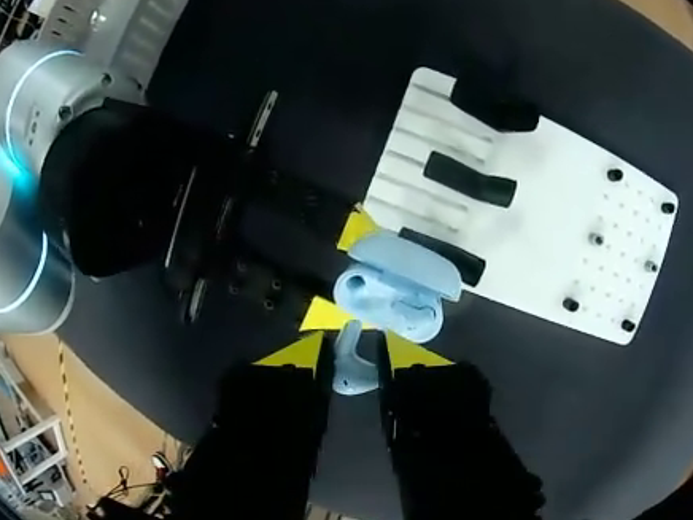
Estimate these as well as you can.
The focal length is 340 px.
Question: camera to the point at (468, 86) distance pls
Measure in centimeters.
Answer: ~21.0 cm

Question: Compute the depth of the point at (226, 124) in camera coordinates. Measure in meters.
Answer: ~0.278 m

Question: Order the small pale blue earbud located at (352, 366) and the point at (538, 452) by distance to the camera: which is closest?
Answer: The small pale blue earbud located at (352, 366)

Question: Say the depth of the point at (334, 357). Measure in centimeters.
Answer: ~11.1 cm

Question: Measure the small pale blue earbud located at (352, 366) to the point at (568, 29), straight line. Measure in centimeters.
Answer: ~33.4 cm

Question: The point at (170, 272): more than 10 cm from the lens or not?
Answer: Yes

